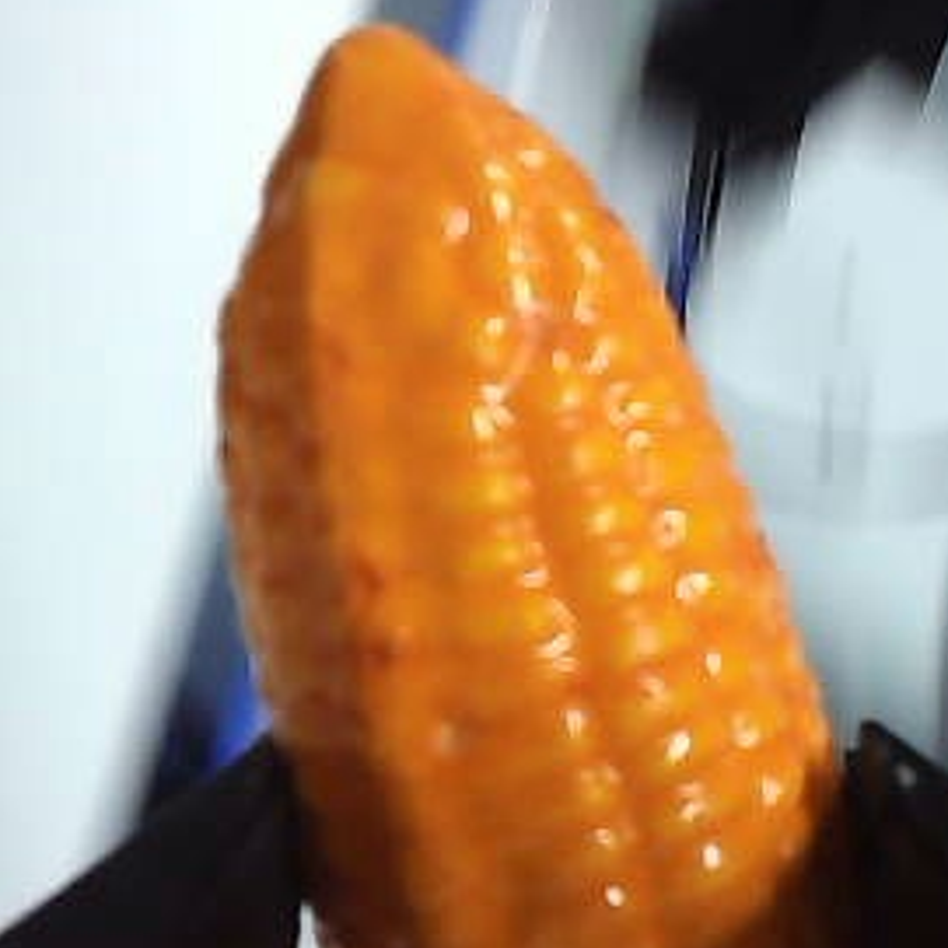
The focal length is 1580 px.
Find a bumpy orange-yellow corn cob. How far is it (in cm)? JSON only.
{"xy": [540, 774], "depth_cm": 10.7}
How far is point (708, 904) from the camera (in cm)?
10.9
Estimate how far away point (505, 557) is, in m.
0.11
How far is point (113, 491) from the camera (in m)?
0.34
